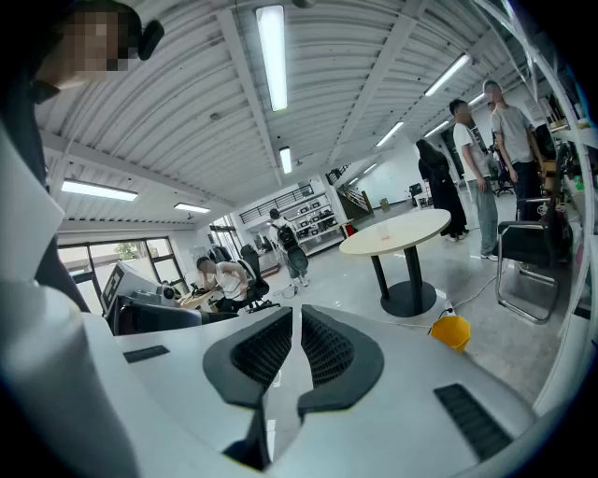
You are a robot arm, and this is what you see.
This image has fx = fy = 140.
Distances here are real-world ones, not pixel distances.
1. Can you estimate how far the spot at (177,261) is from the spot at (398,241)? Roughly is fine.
5.8 meters.
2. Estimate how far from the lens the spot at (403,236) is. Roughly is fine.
0.8 meters.
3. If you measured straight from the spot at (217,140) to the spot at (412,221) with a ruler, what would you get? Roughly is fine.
2.9 meters.
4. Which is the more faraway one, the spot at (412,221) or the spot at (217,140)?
The spot at (217,140).
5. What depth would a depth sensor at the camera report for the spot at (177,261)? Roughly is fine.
4.0 meters.
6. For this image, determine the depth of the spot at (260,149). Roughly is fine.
2.8 meters.
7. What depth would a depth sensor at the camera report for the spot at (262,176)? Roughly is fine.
4.1 meters.
